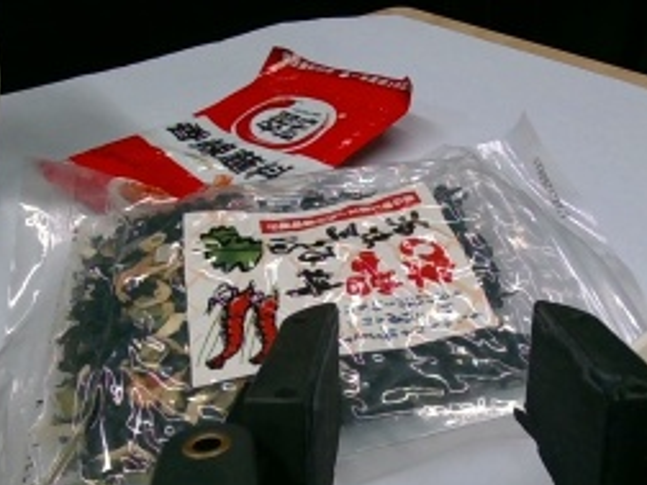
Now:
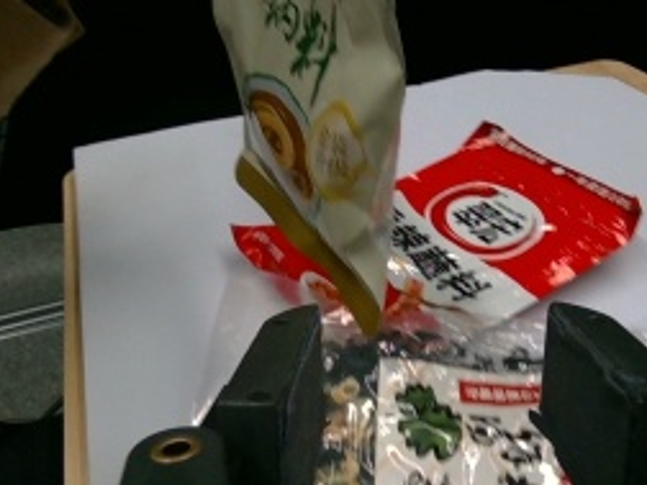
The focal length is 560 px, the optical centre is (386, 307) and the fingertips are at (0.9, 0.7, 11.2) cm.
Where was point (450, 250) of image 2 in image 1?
[256, 150]
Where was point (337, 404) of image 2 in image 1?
[146, 252]
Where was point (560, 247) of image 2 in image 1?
[350, 128]
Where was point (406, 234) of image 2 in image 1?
[214, 146]
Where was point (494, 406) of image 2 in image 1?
[292, 231]
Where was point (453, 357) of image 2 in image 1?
[254, 208]
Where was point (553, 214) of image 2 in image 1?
[342, 106]
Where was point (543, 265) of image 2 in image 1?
[336, 143]
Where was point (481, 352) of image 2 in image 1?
[281, 203]
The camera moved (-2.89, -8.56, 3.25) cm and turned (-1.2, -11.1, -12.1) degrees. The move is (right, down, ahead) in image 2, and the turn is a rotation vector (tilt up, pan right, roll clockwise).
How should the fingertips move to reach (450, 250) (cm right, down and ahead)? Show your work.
Match in image 1: (256, 150)
Lens distortion: small
Corrected for the turn = (256, 150) rotated by (1.2, 11.1, 12.1) degrees = (402, 128)
Parallax in y = 128 - 250 = -122 px
Pixels from centre = 128 - 307 = -179 px
Depth = (focal length * move down - pixels from centre * move ahead) / parallax = (560 * (-8.56) - (-179) * 3.25) / (-122) = (-4793.6 - (-581.75)) / (-122) = -4211.85 / (-122) = 34.5 cm
Right of the camera = (x - centre x) * depth / focal length = (450 - 386) * 34.5 / 560 = 3.9 cm
Down from the camera = (y - centre y) * depth / focal length = (250 - 307) * 34.5 / 560 = -3.5 cm
Offset = (right, down, depth) - fingertips = (3.9, -3.5, 34.5) - (0.9, 0.7, 11.2) = (3.0, -4.2, 23.3) cm
If I closed now, would that point be between the fingertips? no
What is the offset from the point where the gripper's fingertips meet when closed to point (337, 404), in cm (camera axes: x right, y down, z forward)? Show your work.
Match in image 1: (146, 252)
Lens distortion: small
Corrected for the turn = (146, 252) rotated by (1.2, 11.1, 12.1) degrees = (281, 208)
Parallax in y = 208 - 404 = -196 px
Pixels from centre = 208 - 307 = -99 px
Depth = (focal length * move down - pixels from centre * move ahead) / parallax = (560 * (-8.56) - (-99) * 3.25) / (-196) = (-4793.6 - (-321.75)) / (-196) = -4471.85 / (-196) = 22.8 cm
Right of the camera = (x - centre x) * depth / focal length = (337 - 386) * 22.8 / 560 = -2.0 cm
Down from the camera = (y - centre y) * depth / focal length = (404 - 307) * 22.8 / 560 = 3.9 cm
Offset = (right, down, depth) - fingertips = (-2.0, 3.9, 22.8) - (0.9, 0.7, 11.2) = (-2.9, 3.2, 11.6) cm
If I closed now, would that point be between the fingertips? no
